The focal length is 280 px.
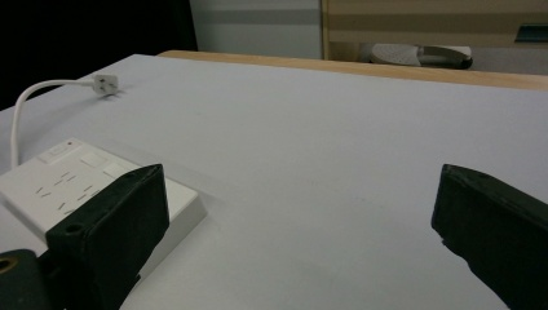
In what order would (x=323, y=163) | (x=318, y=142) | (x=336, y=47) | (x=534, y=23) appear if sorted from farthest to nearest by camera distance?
1. (x=336, y=47)
2. (x=534, y=23)
3. (x=318, y=142)
4. (x=323, y=163)

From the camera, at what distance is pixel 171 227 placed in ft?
0.674

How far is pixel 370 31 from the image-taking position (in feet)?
4.488

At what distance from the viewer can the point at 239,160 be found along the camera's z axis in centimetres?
28.7

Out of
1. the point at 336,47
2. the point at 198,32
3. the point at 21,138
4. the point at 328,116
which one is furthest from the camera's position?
the point at 198,32

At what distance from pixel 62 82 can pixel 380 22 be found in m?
1.324

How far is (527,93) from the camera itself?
31.4 cm

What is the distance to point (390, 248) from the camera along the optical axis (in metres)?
0.188

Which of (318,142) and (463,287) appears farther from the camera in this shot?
(318,142)

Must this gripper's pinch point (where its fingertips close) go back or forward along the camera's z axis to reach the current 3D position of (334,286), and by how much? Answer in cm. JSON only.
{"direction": "forward", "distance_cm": 6.1}

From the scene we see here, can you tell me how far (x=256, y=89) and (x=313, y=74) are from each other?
92mm

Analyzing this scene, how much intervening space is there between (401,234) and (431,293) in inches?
1.65

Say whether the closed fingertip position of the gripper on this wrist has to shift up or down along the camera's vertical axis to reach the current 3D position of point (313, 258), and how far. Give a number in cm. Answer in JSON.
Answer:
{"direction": "down", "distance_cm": 6.4}

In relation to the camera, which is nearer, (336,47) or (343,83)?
(343,83)

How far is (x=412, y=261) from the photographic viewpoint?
17.9cm

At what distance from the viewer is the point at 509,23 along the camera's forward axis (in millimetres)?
1109

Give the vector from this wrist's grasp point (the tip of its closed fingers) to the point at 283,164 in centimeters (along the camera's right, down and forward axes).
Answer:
(0.1, 0.3, 16.0)

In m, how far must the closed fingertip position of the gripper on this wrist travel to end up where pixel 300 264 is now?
0.102

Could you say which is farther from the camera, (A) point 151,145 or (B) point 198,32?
(B) point 198,32

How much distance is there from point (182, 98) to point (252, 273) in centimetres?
31.8

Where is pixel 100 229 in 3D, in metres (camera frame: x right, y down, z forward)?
(-0.038, 0.016, 0.061)

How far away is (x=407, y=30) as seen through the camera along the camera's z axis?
4.240 feet

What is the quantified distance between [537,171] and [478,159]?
3.9 cm

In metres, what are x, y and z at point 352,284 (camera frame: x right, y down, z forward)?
(0.048, 0.080, 0.172)

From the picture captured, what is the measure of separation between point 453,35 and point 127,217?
59.70 inches

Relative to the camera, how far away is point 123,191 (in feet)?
0.240

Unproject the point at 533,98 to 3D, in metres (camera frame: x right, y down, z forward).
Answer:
(0.284, -0.061, 0.305)
